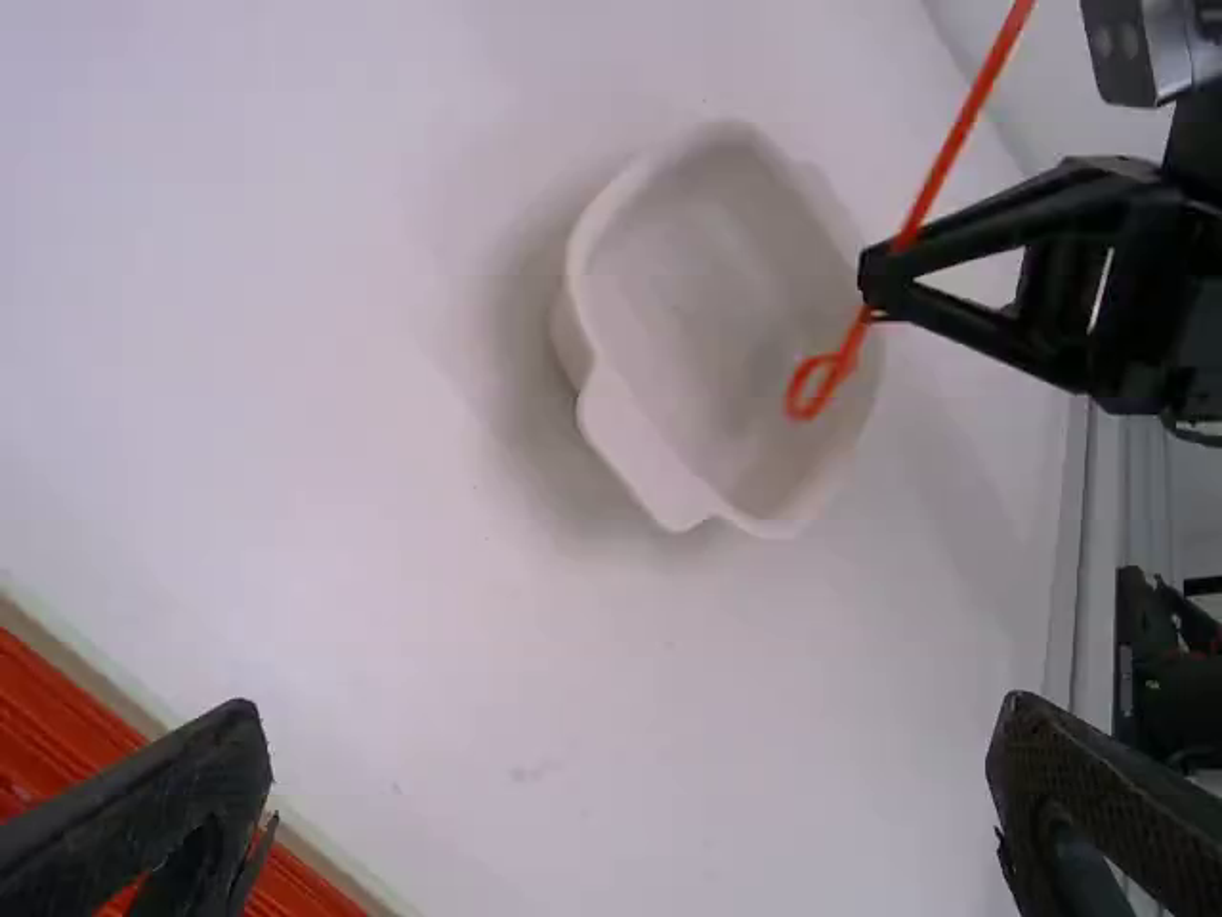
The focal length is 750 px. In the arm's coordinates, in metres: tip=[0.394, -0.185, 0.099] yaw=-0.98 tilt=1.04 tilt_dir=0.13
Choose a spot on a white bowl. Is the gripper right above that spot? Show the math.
White bowl: at (707, 272)
Going straight down, the gripper lands at: (325, 773)
Error right in the picture ≈ 0.143 m
Error up in the picture ≈ 0.226 m
Picture right, in the arm's axes = (cos(yaw), sin(yaw)) = (cos(-0.98), sin(-0.98)) = (0.557, -0.830)
Picture up, in the arm's axes = (-sin(yaw), cos(yaw)) = (0.830, 0.557)
Move = error right * picture right + error up * picture up = 0.143 * (0.557, -0.830) + 0.226 * (0.830, 0.557) = (0.267, 0.007) m
Goal = tip + move = (0.394, -0.185) + (0.267, 0.007) = (0.661, -0.178) m
Distance to move = sqrt(0.267^2 + 0.007^2) = 0.267 m
Lined up (within 0.02 m)? 0.267 >= 0.02, so no
